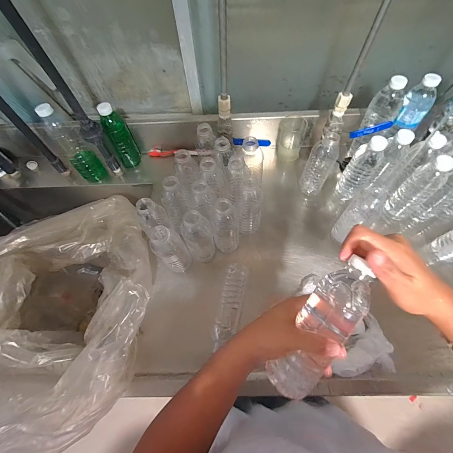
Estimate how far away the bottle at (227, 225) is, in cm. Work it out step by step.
Endpoints: (222, 198), (228, 253)
Actual span ≈ 11.6 cm
Span in pixels = sqrt((228 - 222)^2 + (253 - 198)^2) = 55 px
Focal length ≈ 250 px
Distance from the camera = focal length * actual span / span in pixels = 250 * 11.6 / 55 = 52.7 cm
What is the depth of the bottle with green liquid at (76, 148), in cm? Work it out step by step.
Endpoints: (39, 104), (102, 182)
Actual span ≈ 25.3 cm
Span in pixels = sqrt((102 - 39)^2 + (182 - 104)^2) = 100 px
Distance from the camera = focal length * actual span / span in pixels = 250 * 25.3 / 100 = 63.2 cm
